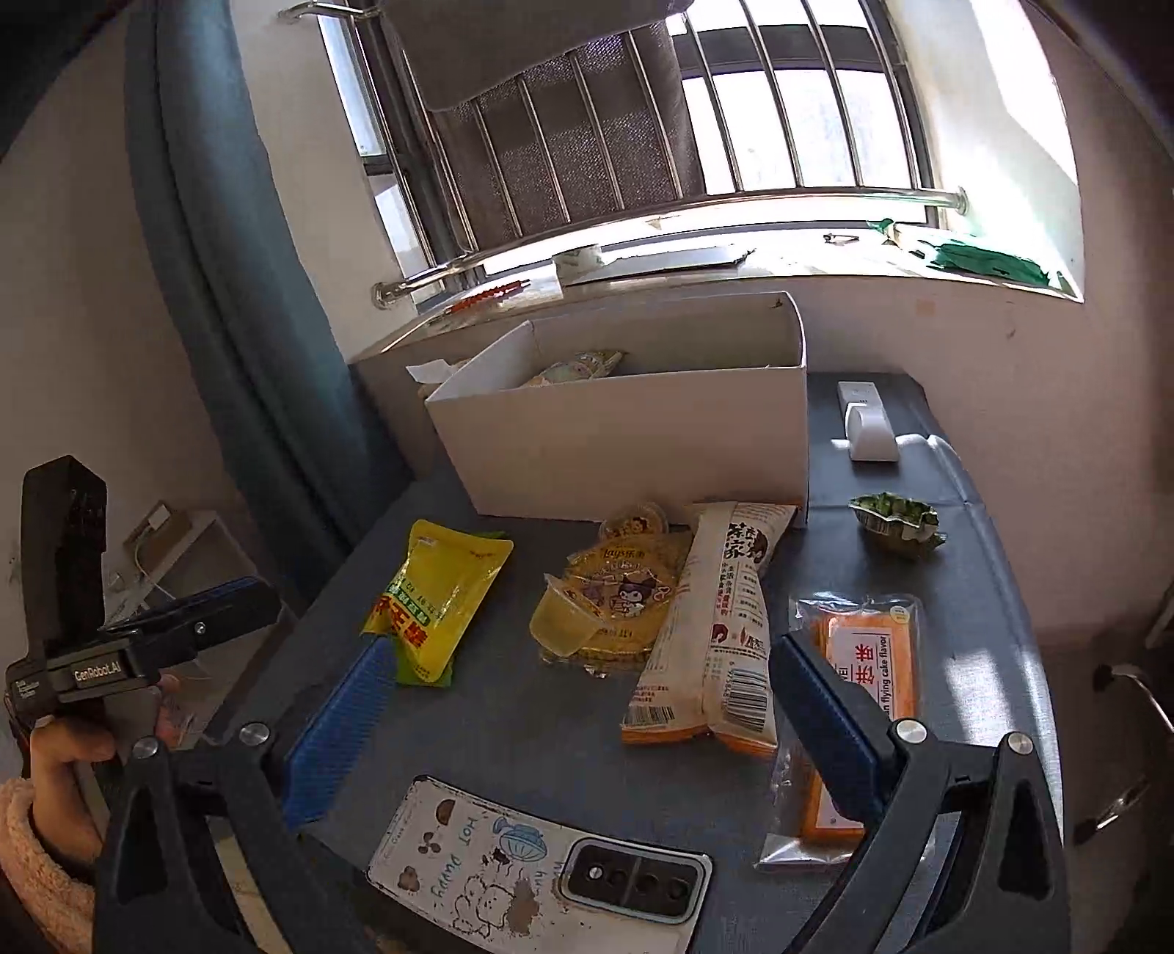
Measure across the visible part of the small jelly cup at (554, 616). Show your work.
Physical size ≈ 3.4 cm
Opposite edges: (539, 601), (583, 646)
Apparent size = √((583 − 539)² + (646 − 601)²) = 63 px
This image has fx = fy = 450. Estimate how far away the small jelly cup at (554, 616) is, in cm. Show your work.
Distance = focal length × physical size / apparent size = 450 × 3.4 / 63 = 24.3 cm
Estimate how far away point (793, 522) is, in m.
0.290
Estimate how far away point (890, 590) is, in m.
0.226
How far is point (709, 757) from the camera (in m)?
0.190
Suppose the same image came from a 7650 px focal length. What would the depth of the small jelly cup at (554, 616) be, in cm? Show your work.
Distance = focal length × physical size / apparent size = 7650 × 3.4 / 63 = 412.9 cm
